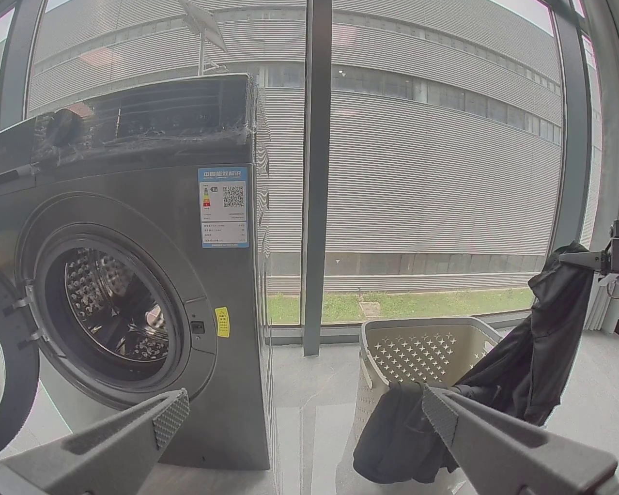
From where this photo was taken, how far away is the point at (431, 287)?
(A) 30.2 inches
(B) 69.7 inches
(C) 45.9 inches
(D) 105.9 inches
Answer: C
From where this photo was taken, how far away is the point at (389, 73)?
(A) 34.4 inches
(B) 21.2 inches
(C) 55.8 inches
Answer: A
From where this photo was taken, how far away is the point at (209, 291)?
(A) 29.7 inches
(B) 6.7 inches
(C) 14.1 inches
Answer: C
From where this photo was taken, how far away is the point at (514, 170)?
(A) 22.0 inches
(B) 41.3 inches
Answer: B
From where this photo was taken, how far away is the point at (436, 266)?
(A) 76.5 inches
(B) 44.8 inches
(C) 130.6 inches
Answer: B
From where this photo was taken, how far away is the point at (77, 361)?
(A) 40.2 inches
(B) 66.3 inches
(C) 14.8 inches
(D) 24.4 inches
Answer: C
